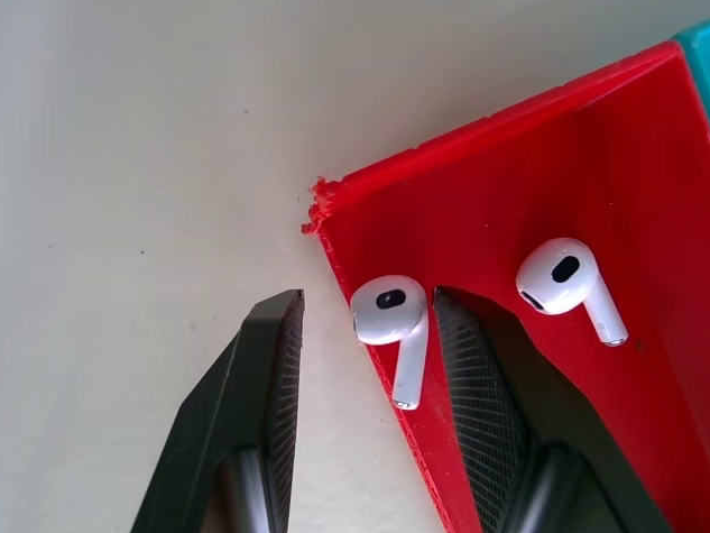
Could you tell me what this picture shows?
Two black gripper fingers are positioned around one of two white wireless earbuds in a red container with a ragged corner, set on a pale surface.
Using depth, how far is the surface at 468,433 from the earbud at 393,323? Tell me briefly.
roughly 0.027 m
What depth would a depth sensor at the camera report for the earbud at 393,323? Answer in a sentence.
The camera is 0.084 m from the earbud at 393,323.
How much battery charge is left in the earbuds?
I can't tell how much charge they have from a photo.
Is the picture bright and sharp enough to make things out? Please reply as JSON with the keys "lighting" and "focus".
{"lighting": "bright enough to see clearly, with soft shadows", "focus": "mostly sharp"}
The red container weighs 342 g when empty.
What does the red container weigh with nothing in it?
342 g
